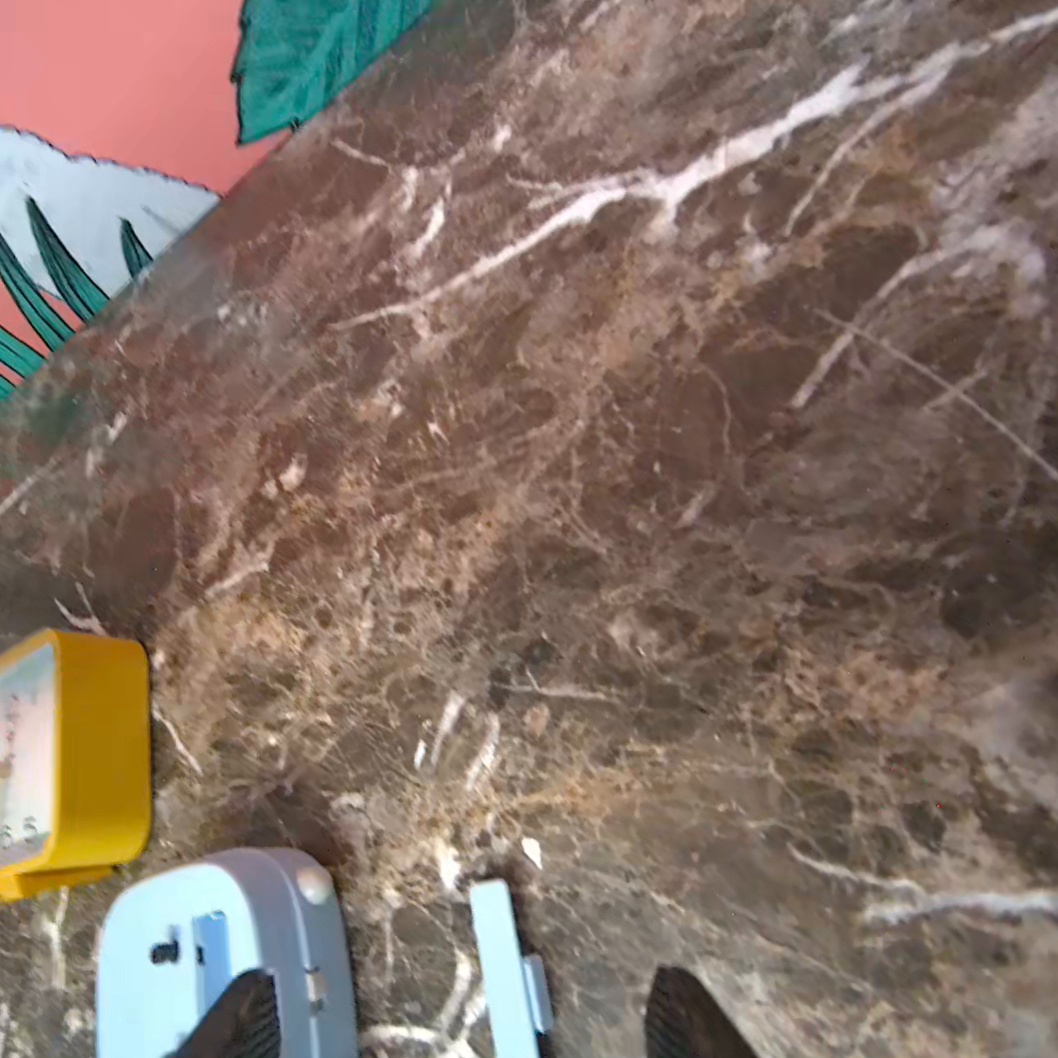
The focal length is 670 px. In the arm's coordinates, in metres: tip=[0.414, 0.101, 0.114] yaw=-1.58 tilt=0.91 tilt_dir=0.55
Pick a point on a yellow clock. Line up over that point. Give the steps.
Yellow clock: pixel (34, 738)
Spot straight below the gripper: (677, 919)
Offset right in the picture ≈ -0.290 m
Offset up in the picture ≈ 0.056 m
Picture right, in the arm's axes = (cos(yaw), sin(yaw)) = (cos(-1.58), sin(-1.58)) = (-0.009, -1.000)
Picture up, in the arm's axes = (-sin(yaw), cos(yaw)) = (1.000, -0.009)
Move = offset right * picture right + offset up * picture up = -0.290 * (-0.009, -1.000) + 0.056 * (1.000, -0.009) = (0.059, 0.289) m
Target = tip + move = (0.414, 0.101) + (0.059, 0.289) = (0.473, 0.390) m
Distance to move = sqrt(0.059^2 + 0.289^2) = 0.295 m
Already lined up (within 0.02 m)? 0.295 >= 0.02, so no
